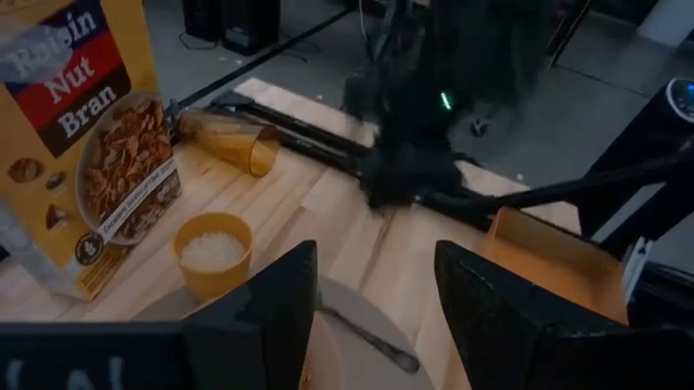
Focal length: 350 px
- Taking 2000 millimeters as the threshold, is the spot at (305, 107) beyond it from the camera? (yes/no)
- No.
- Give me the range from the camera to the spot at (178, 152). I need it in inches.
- That's 23.3 inches.
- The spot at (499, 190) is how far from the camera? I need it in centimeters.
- Around 69.7 centimeters.
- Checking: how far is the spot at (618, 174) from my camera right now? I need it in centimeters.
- Around 47.4 centimeters.
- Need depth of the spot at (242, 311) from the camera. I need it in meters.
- The spot at (242, 311) sits about 0.063 meters away.
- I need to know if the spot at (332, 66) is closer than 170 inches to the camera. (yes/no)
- Yes.
